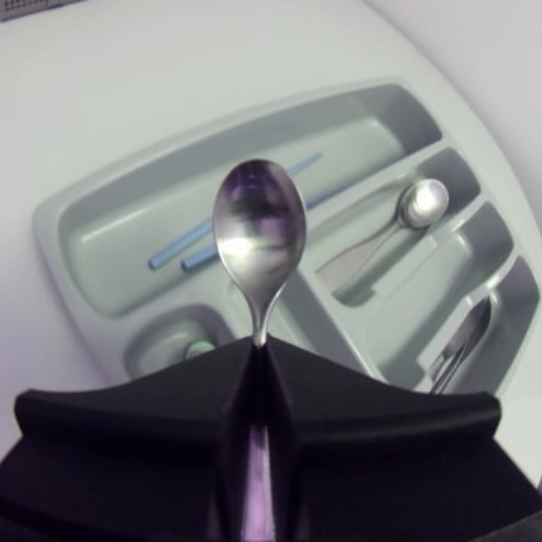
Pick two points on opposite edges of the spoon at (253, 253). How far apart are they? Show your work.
Real size: about 2.6 cm
Endpoints: (218, 258), (305, 247)
Apparent size = sqrt((305 - 218)^2 + (258 - 247)^2) = 88 px
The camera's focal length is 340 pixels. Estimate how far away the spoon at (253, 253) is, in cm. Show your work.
Depth = focal length * real size / apparent size = 340 * 2.6 / 88 = 10.0 cm
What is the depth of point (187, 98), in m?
0.271
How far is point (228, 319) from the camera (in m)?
0.172
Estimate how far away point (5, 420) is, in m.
0.140
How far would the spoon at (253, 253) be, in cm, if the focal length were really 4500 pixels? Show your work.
Depth = focal length * real size / apparent size = 4500 * 2.6 / 88 = 133.0 cm
